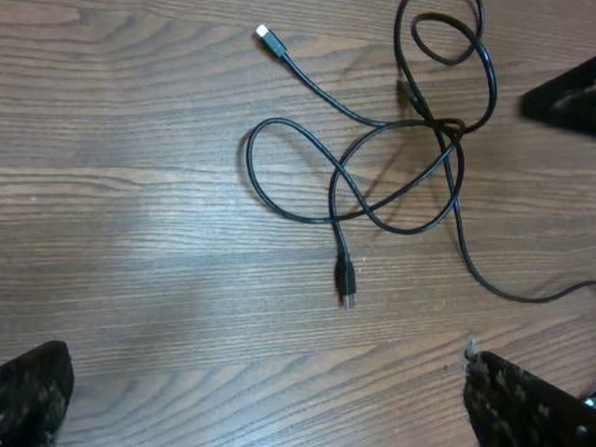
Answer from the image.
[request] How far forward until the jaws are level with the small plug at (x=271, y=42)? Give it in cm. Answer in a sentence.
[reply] Ignoring sideways offset, the small plug at (x=271, y=42) is ahead of the fingertips along the gripper's pointing direction by 30.4cm.
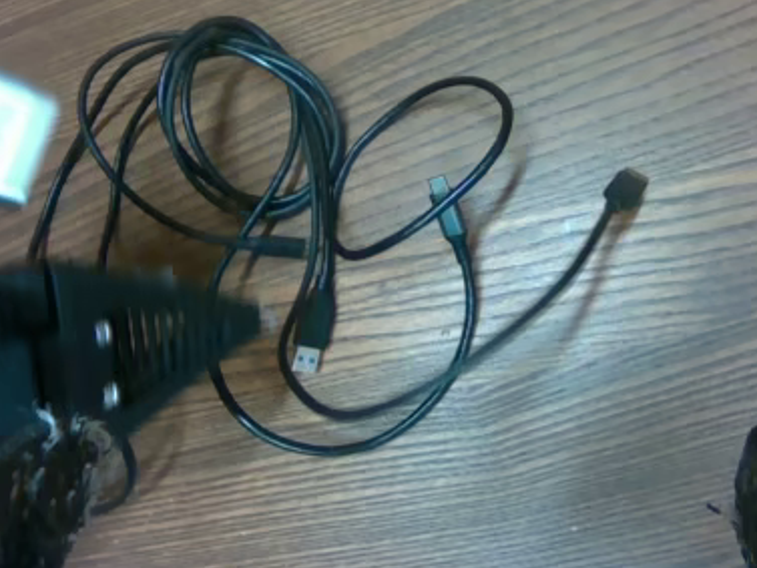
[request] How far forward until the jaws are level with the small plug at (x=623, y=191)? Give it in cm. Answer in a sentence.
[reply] Ignoring sideways offset, the small plug at (x=623, y=191) is ahead of the fingertips along the gripper's pointing direction by 21.2cm.
